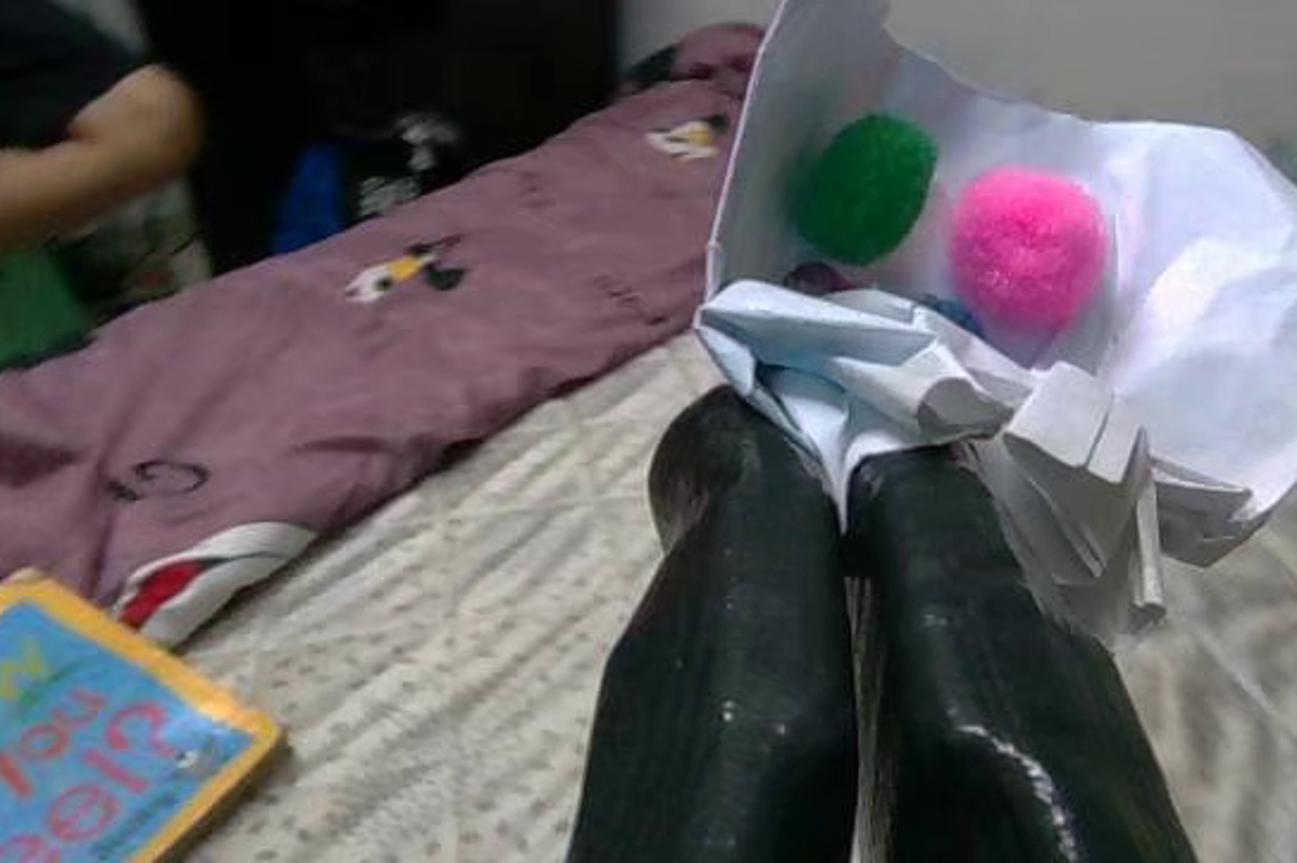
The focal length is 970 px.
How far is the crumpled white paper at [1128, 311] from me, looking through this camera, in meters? About 0.130 m.
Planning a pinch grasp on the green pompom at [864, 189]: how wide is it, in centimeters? About 1.6 cm.
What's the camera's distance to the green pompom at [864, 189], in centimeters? About 12.1 cm.
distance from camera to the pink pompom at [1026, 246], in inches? About 4.9 in.
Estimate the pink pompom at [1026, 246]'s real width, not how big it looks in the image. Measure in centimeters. About 2.2 cm.
